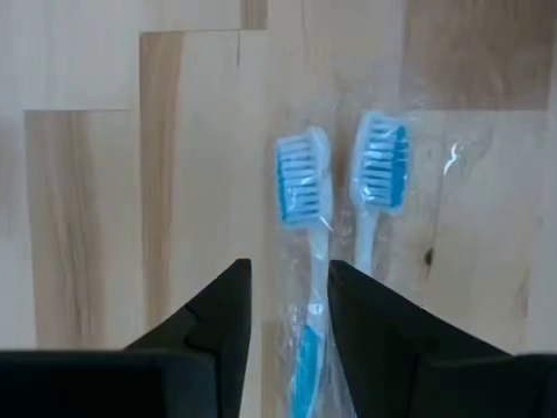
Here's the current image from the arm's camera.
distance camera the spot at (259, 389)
~13.6 cm
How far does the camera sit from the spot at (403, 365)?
~6.3 cm
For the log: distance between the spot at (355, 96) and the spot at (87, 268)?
~11.2 cm
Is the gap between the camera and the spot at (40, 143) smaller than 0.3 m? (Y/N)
Y
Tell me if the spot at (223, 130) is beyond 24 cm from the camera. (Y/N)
N
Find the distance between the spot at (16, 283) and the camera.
~13.5 cm
